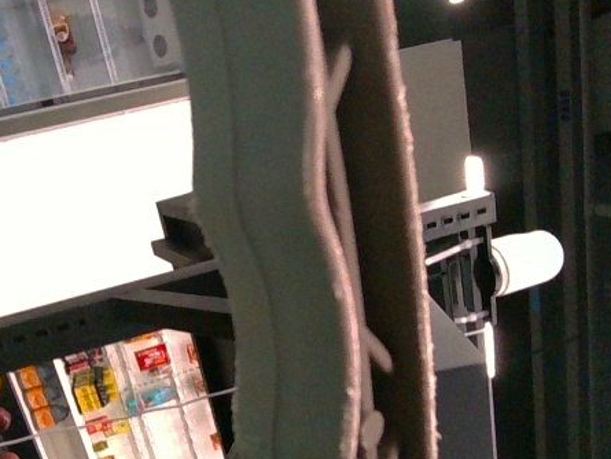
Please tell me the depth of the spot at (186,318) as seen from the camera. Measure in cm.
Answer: 55.9
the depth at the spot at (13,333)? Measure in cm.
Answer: 60.0
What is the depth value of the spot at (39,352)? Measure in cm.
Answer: 61.7
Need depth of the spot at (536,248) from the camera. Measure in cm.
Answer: 82.7
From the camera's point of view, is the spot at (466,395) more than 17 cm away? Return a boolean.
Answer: True
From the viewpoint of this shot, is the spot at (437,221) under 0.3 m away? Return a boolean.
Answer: False
